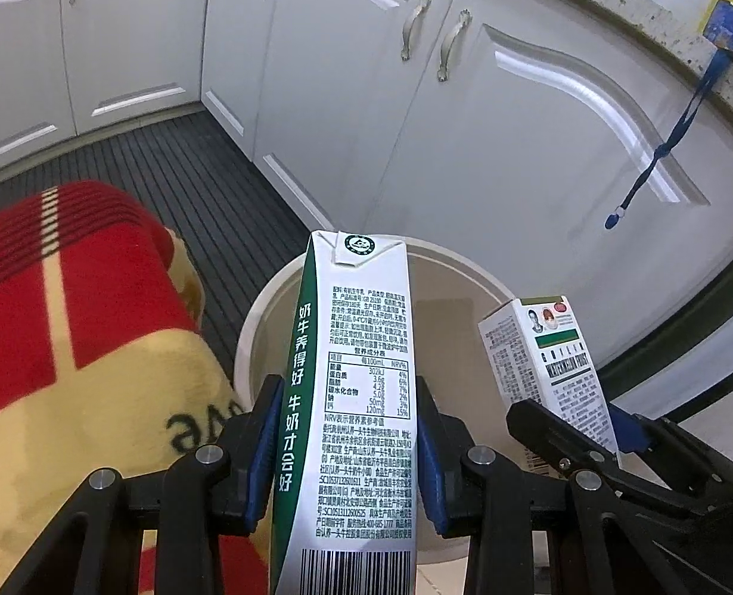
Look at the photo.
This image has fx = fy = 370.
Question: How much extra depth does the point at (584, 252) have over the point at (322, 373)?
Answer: ~0.279 meters

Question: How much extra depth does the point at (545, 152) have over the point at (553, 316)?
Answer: ~0.197 meters

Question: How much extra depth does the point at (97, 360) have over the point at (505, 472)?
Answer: ~0.057 meters

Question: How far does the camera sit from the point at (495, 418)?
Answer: ~0.347 meters

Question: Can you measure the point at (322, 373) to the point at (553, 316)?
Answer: ~0.126 meters

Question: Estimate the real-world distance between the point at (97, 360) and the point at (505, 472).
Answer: ~0.163 meters

